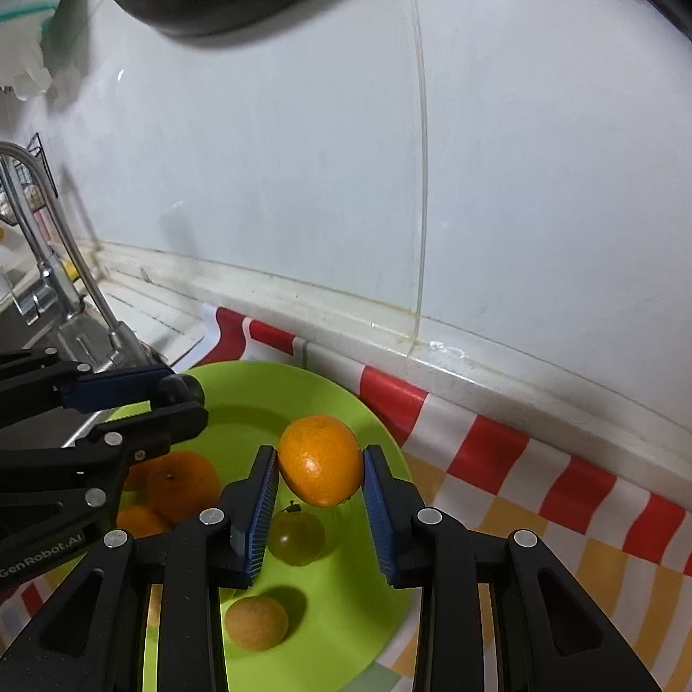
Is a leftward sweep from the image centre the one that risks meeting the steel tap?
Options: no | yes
yes
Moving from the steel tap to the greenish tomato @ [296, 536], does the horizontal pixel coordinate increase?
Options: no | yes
yes
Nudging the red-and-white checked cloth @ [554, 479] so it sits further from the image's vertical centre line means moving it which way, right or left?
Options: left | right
right
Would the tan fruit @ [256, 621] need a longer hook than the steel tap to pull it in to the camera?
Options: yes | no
no
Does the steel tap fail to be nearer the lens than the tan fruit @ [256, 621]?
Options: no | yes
yes
